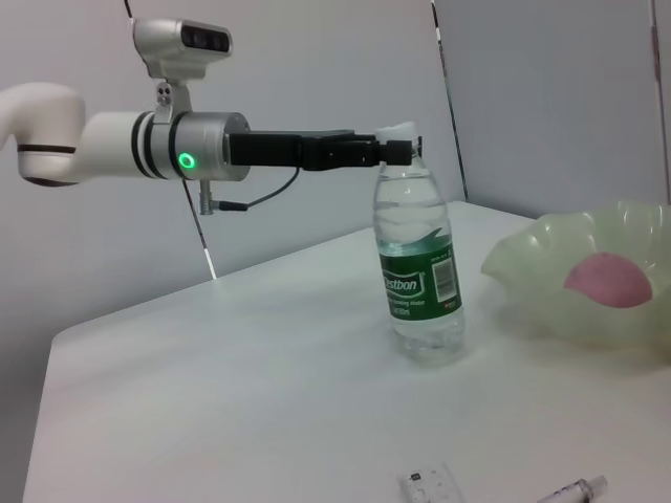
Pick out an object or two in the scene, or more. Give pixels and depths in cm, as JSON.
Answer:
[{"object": "bottle", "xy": [419, 272], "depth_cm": 48.6}]

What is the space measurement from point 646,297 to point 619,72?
0.777 feet

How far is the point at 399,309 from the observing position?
50.7 centimetres

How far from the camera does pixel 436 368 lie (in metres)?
0.507

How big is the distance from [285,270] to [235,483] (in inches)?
17.14

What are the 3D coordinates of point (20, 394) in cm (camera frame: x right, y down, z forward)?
(-42.3, 18.6, 84.3)

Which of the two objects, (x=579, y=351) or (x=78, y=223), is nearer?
(x=579, y=351)

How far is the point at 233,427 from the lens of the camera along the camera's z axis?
19.48 inches

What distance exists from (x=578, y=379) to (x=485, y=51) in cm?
50.0

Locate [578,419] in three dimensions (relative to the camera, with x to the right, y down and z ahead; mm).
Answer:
(149, 106, 405)

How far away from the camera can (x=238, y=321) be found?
706mm

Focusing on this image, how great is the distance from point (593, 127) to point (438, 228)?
0.942ft

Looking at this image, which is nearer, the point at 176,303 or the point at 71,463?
the point at 71,463

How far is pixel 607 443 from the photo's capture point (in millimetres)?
377

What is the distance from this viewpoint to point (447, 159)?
964mm

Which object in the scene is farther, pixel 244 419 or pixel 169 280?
pixel 169 280

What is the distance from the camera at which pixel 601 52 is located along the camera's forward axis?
2.036ft

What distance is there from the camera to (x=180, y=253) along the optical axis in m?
0.870
